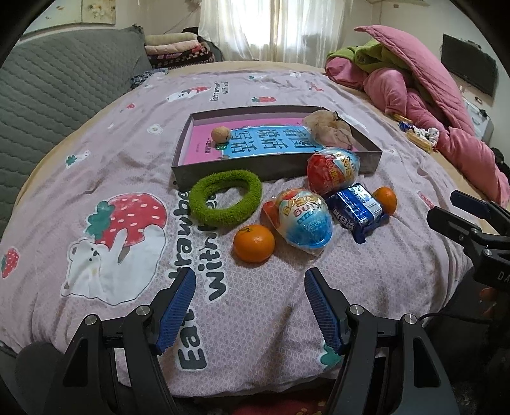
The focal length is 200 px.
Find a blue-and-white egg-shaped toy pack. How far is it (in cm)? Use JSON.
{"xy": [303, 222], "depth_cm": 16.0}
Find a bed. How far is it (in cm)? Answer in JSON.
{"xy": [255, 319], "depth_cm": 14.3}
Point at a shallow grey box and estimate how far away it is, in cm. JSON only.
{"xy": [274, 166], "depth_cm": 23.5}
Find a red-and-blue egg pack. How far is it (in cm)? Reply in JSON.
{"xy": [333, 171], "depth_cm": 19.7}
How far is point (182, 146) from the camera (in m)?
0.28
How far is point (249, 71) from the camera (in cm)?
75.4
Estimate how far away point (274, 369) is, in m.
0.12
